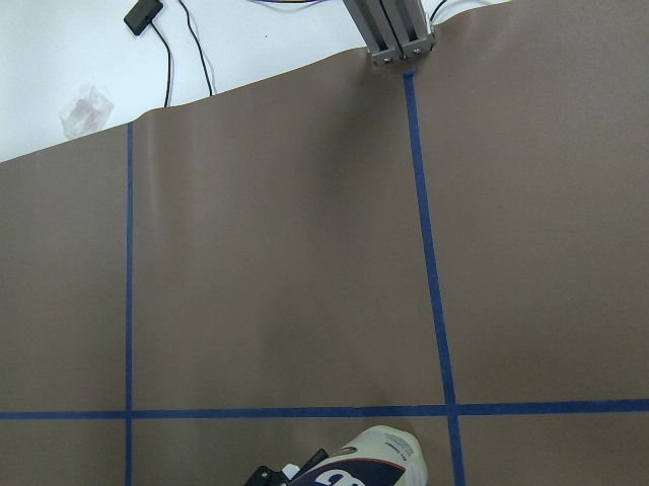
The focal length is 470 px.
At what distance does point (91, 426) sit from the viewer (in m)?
0.61

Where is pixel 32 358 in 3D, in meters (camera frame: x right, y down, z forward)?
(-0.421, 0.170, 0.673)

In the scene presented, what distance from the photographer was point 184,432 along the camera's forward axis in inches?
21.92

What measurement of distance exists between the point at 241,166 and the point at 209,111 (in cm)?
9.7

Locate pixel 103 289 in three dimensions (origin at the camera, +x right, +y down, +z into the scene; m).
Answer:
(-0.303, 0.066, 0.641)

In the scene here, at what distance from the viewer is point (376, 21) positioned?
0.46 meters

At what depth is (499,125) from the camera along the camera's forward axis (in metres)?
0.47

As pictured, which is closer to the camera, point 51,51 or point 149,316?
point 149,316

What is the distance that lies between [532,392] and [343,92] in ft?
1.22

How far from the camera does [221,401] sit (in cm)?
54.3

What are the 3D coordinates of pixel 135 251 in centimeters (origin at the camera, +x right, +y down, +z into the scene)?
(-25.5, 1.4, 62.9)

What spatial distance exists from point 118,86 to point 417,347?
707 mm

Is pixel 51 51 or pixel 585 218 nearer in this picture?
pixel 585 218

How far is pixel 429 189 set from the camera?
1.596 ft

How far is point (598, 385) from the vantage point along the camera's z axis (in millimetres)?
403

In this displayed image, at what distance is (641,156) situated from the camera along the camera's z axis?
1.367 feet

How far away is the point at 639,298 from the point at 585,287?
42 mm

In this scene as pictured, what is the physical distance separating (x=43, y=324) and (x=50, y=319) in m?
0.02

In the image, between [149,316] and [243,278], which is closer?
[243,278]

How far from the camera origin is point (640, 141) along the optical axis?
41.9cm

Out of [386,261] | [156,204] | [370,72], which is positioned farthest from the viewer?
[156,204]

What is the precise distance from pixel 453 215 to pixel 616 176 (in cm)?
14.6

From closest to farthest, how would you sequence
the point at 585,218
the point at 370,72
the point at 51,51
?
the point at 585,218 < the point at 370,72 < the point at 51,51
